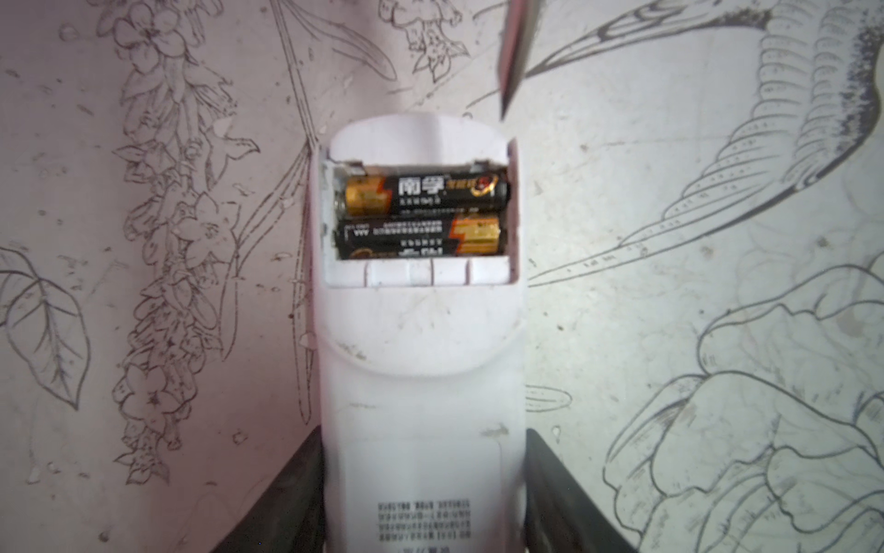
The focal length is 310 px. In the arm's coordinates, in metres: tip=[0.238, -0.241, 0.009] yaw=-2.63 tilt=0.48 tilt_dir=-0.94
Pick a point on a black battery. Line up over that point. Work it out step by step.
Black battery: pixel (446, 235)
Spot straight below the gripper: (421, 449)
Gap right in the image ≈ 0.007 m
Gap up in the image ≈ 0.059 m
Image right, in the arm's axes = (cos(yaw), sin(yaw)) = (cos(-2.63), sin(-2.63)) = (-0.872, -0.490)
Image up, in the arm's axes = (-sin(yaw), cos(yaw)) = (0.490, -0.872)
Move = gap right × image right + gap up × image up = 0.007 × (-0.872, -0.490) + 0.059 × (0.490, -0.872) = (0.023, -0.055) m
Goal = tip + move = (0.238, -0.241) + (0.023, -0.055) = (0.261, -0.296) m
Length of the move = √(0.023² + (-0.055)²) = 0.060 m
Already lined up (within 0.02 m)? 0.060 ≥ 0.02, so no
